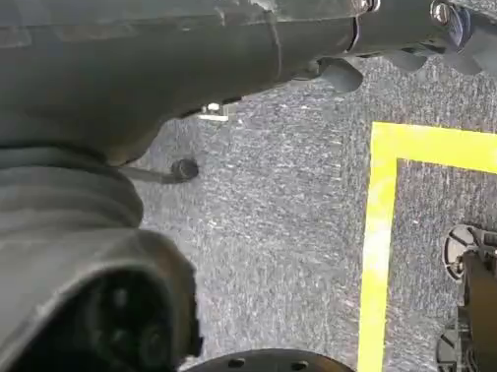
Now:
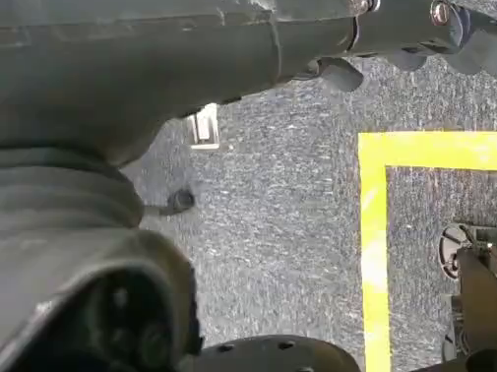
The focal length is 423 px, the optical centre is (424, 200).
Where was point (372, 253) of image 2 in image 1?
[374, 243]
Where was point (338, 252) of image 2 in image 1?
[340, 239]
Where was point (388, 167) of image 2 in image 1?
[399, 160]
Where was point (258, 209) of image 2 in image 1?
[262, 187]
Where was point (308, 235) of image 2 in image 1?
[311, 219]
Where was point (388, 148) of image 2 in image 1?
[402, 140]
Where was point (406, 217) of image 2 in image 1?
[414, 212]
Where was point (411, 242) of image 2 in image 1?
[416, 238]
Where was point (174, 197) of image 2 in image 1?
[178, 165]
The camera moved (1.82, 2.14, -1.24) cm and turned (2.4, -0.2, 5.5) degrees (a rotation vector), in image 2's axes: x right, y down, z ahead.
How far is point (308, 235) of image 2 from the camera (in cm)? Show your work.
Same point in image 1: (311, 219)
Lens distortion: small
Corrected for the turn = (311, 219) rotated by (-2.4, 0.2, -5.5) degrees = (315, 247)
Disparity in y = 247 - 235 = 12 px
Pixels from centre = 247 - 200 = 47 px
Depth = (focal length × move down - pixels from centre × move ahead) / disparity = (423 × 2.14 - 47 × (-1.24)) / 12 = (905.22 - (-58.28)) / 12 = 963.5 / 12 = 80.3 cm
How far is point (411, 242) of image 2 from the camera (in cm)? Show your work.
Same point in image 1: (416, 238)
Lens distortion: small
Corrected for the turn = (416, 238) rotated by (-2.4, 0.2, -5.5) degrees = (422, 256)
Disparity in y = 256 - 242 = 14 px
Pixels from centre = 256 - 200 = 56 px
Depth = (focal length × move down - pixels from centre × move ahead) / disparity = (423 × 2.14 - 56 × (-1.24)) / 14 = (905.22 - (-69.44)) / 14 = 974.66 / 14 = 69.6 cm
